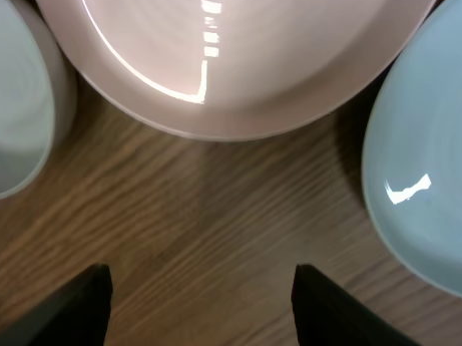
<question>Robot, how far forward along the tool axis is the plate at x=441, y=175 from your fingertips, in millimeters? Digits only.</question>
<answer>85</answer>
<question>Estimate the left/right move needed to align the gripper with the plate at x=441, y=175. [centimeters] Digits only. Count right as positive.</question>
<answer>13.2</answer>
